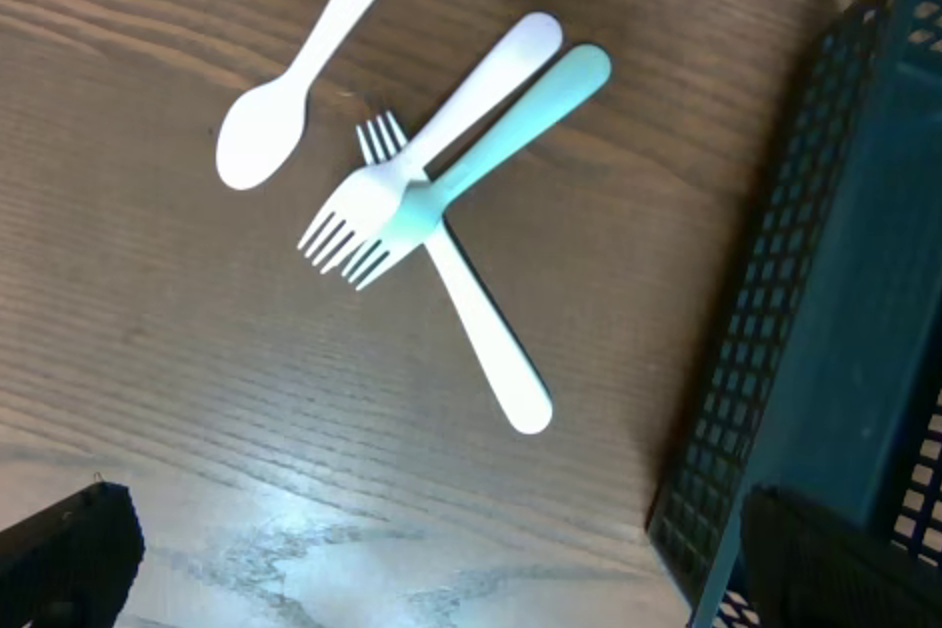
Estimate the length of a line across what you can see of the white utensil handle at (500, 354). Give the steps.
Physical size ≈ 10.5 cm
Endpoints: (434, 233), (541, 429)
Size in pixels = √((541 − 434)² + (429 − 233)²) = 223 px
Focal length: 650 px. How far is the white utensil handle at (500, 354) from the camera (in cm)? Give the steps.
Distance = focal length × physical size ÷ size in pixels = 650 × 10.5 ÷ 223 = 30.6 cm
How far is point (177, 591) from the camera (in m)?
0.298
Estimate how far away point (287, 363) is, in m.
0.300
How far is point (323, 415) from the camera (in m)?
0.301
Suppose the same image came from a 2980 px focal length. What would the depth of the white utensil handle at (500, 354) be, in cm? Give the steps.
Distance = focal length × physical size ÷ size in pixels = 2980 × 10.5 ÷ 223 = 140.3 cm
